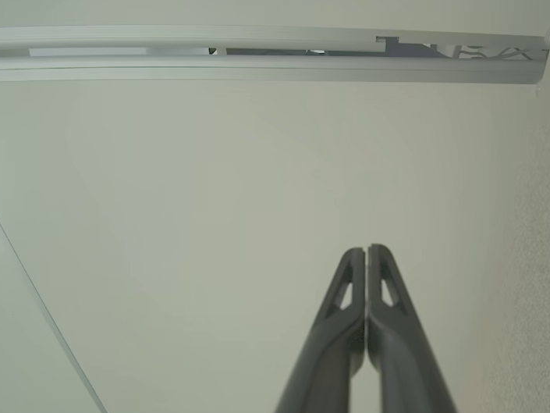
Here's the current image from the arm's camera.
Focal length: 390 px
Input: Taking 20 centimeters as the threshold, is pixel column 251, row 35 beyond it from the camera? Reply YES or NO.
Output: YES.
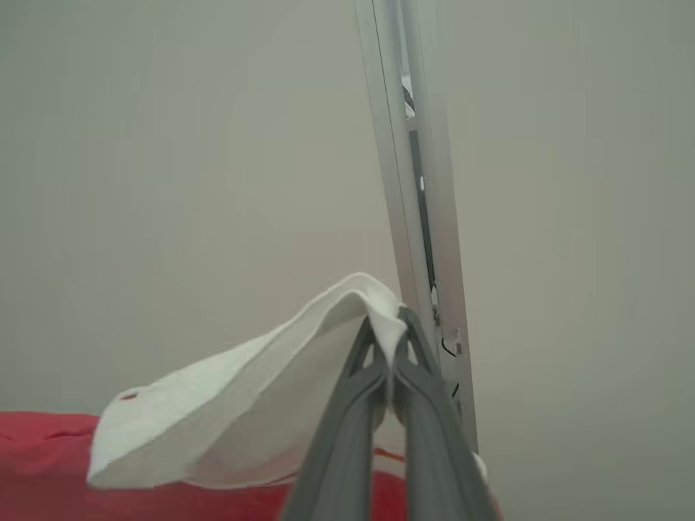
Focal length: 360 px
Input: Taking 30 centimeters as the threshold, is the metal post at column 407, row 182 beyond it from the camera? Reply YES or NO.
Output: YES.
